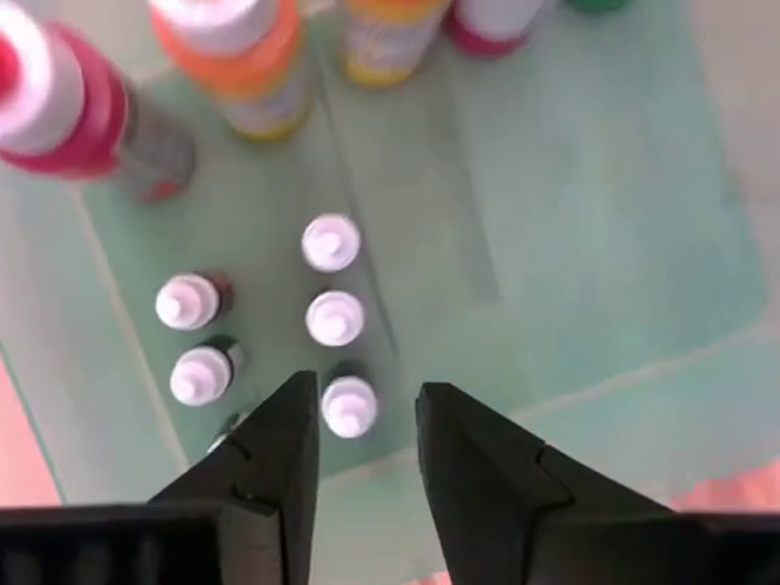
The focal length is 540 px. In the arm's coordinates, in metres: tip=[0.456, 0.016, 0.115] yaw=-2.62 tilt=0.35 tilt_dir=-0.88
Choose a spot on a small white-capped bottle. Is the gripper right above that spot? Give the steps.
Small white-capped bottle: pixel (333, 313)
Going straight down, the gripper lands at: (369, 353)
Offset right in the image ~ -0.012 m
Offset up in the image ~ 0.016 m
Image right, in the arm's axes = (cos(yaw), sin(yaw)) = (cos(-2.62), sin(-2.62)) = (-0.867, -0.498)
Image up, in the arm's axes = (-sin(yaw), cos(yaw)) = (0.498, -0.867)
Move = offset right * image right + offset up * image up = -0.012 * (-0.867, -0.498) + 0.016 * (0.498, -0.867) = (0.018, -0.008) m
Goal = tip + move = (0.456, 0.016) + (0.018, -0.008) = (0.474, 0.008) m
Length of the move = sqrt(0.018**2 + (-0.008)**2) = 0.01970 m
Lined up (within 0.02 m)? 0.01970 < 0.02, so yes
